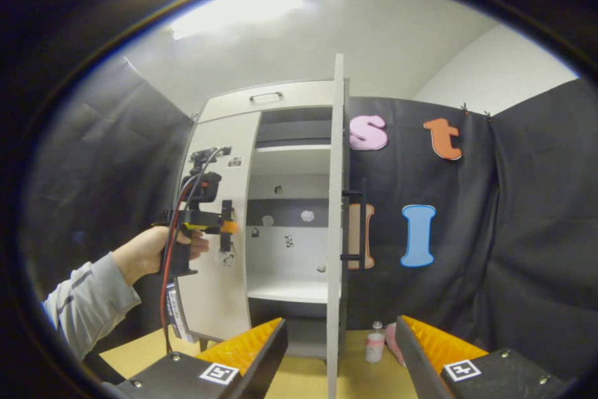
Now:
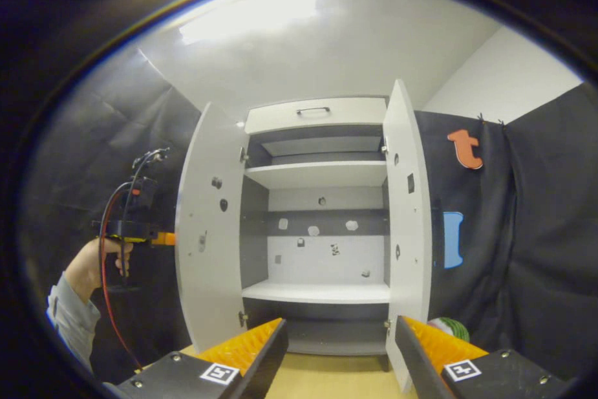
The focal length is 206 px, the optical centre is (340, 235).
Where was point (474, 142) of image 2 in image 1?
[454, 132]
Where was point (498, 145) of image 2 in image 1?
[481, 136]
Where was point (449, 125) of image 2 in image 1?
[429, 114]
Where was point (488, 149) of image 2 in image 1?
[469, 139]
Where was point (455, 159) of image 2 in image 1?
[430, 149]
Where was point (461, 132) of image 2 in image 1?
[440, 121]
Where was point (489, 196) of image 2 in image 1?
[467, 190]
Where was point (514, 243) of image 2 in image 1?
[494, 243]
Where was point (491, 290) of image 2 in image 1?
[466, 293]
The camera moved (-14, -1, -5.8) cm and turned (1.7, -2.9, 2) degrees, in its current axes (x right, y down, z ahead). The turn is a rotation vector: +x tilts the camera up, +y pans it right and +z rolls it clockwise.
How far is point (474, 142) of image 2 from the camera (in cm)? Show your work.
Match in image 1: (454, 132)
Lens distortion: too large to triangulate
Depth by eye ~ 84.5 cm
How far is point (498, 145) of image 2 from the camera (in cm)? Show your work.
Match in image 1: (481, 136)
Lens distortion: too large to triangulate
Depth by eye ~ 80.6 cm
